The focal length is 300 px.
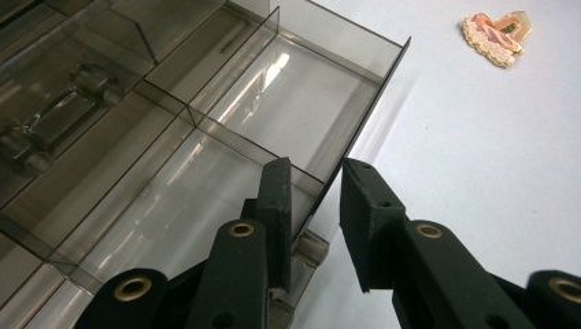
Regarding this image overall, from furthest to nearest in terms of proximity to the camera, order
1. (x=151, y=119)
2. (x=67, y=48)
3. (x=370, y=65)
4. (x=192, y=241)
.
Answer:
(x=370, y=65)
(x=151, y=119)
(x=192, y=241)
(x=67, y=48)

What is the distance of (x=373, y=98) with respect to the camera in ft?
0.514

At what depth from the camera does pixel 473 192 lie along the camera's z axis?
0.139m

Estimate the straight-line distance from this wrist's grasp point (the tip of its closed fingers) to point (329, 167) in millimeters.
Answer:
28

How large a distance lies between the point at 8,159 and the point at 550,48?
26.4cm

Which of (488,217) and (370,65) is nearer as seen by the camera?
(488,217)

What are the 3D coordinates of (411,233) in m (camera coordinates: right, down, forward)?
(0.027, 0.015, 0.065)

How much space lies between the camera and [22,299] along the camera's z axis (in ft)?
0.362

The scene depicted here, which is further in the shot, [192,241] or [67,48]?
[192,241]

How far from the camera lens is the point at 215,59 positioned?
160 mm

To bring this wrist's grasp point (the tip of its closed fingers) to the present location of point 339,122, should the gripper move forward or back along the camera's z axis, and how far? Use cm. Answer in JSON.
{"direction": "forward", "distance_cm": 3.7}

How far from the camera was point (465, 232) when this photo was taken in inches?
5.14

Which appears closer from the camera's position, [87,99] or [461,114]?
[87,99]

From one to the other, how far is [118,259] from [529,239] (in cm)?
17.6

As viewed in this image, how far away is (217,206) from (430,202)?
96 millimetres

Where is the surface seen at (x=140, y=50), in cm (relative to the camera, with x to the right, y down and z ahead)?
(-5.3, -4.1, 10.5)

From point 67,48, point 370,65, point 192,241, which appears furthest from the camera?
point 370,65

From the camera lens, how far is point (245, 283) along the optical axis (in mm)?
51

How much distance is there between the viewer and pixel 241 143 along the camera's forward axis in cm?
14.2

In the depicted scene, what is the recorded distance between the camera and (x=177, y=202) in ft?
0.424

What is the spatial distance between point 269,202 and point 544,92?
0.598 ft

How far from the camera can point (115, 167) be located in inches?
5.25

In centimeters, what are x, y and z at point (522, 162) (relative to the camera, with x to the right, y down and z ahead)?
(11.6, -0.1, 14.7)

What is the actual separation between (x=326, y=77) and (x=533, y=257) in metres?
0.127

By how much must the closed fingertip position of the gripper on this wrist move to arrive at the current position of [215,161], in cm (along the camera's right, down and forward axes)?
(-4.4, -0.9, 2.4)

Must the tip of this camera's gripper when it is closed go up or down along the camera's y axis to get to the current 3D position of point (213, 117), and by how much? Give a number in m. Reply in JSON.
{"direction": "up", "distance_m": 0.031}

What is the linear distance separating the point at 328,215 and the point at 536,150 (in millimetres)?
115
